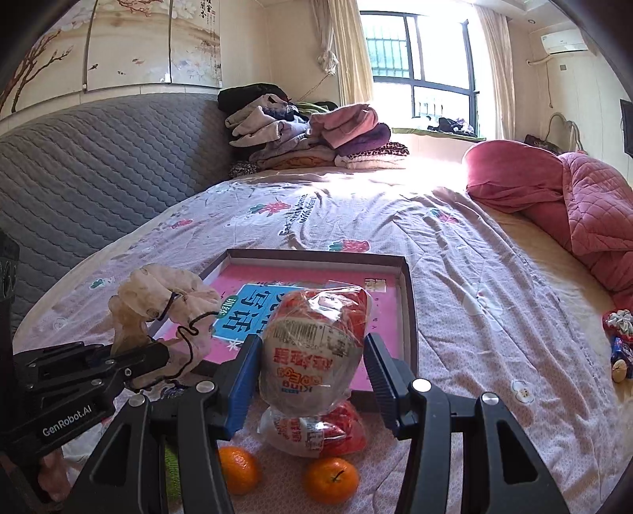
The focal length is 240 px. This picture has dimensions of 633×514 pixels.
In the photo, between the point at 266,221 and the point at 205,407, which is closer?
the point at 205,407

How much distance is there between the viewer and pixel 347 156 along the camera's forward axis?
1.090 m

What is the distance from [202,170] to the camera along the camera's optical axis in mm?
1056

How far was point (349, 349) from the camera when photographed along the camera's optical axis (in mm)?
105

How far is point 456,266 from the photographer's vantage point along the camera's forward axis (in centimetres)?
35.3

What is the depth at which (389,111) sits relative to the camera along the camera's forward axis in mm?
2539

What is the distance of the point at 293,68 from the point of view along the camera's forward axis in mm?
1947

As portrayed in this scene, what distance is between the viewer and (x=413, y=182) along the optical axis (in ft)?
2.470

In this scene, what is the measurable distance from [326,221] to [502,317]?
1.329 ft

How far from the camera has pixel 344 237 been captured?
0.472 metres

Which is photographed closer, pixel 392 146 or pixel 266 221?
pixel 266 221

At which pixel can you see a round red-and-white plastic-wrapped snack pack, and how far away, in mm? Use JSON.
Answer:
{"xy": [317, 340], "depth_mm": 101}

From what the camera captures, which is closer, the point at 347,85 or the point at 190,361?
the point at 190,361

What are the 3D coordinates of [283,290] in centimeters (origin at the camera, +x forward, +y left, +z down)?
(34.4, 4.3, 1.9)

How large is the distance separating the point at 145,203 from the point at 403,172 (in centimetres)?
105.9

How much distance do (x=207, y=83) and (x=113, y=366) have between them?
1.916m

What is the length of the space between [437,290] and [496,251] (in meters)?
0.200

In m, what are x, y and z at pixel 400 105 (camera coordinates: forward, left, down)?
(2.481, -1.143, -2.264)
